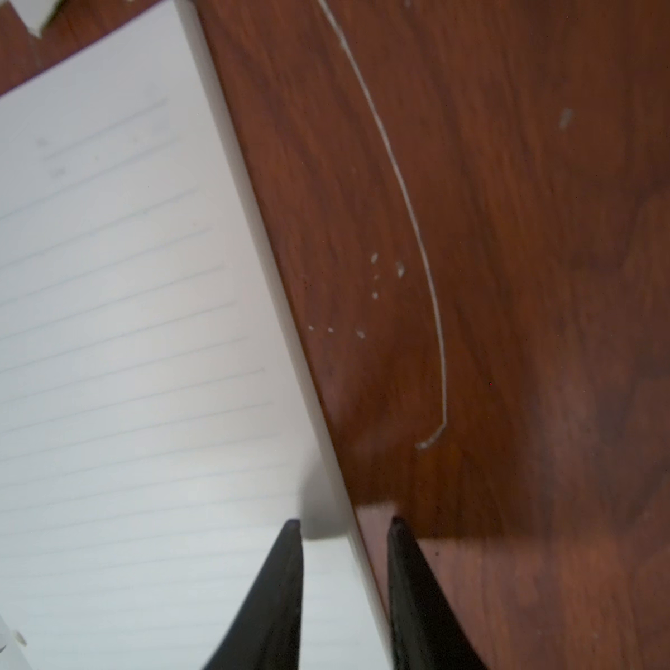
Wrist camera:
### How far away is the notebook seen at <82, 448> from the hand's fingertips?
84 millimetres.

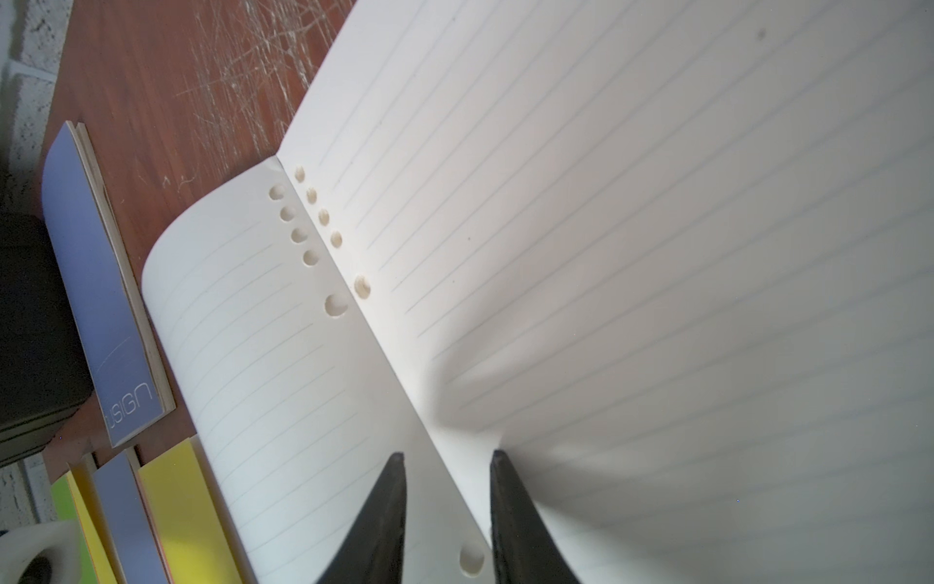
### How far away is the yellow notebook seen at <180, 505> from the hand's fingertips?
252 millimetres.

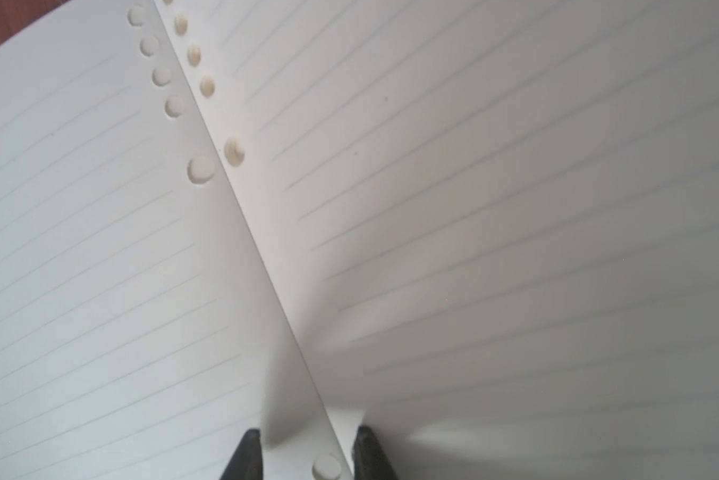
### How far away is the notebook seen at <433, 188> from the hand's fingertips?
70 millimetres.

